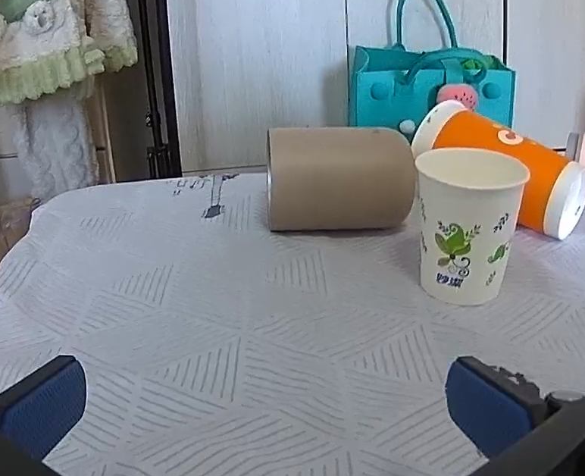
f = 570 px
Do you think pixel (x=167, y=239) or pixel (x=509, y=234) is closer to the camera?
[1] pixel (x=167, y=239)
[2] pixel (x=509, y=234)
2

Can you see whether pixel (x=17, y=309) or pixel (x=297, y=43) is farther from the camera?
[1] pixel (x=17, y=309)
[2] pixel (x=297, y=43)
2

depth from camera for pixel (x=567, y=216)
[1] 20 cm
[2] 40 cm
2

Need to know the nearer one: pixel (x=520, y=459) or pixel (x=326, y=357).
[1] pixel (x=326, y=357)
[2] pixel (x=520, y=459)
2

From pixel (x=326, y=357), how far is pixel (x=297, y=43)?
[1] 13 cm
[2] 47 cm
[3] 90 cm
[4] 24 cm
3

